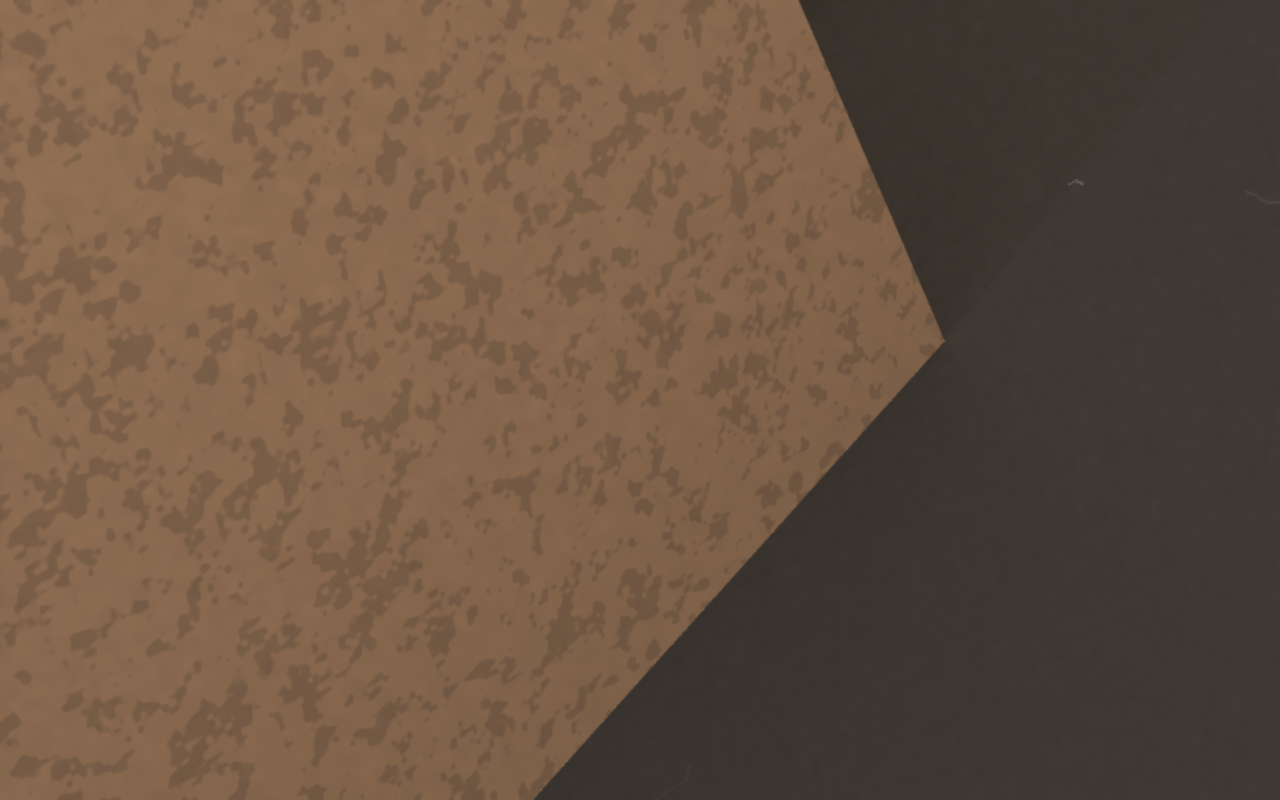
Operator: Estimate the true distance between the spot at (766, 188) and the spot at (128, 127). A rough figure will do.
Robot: 0.09 metres.
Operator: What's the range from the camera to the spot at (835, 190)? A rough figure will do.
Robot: 0.30 metres.
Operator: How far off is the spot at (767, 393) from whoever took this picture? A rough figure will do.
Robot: 0.31 metres.
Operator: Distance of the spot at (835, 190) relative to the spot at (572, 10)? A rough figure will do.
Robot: 0.05 metres.
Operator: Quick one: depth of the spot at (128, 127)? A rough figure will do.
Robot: 0.23 metres.
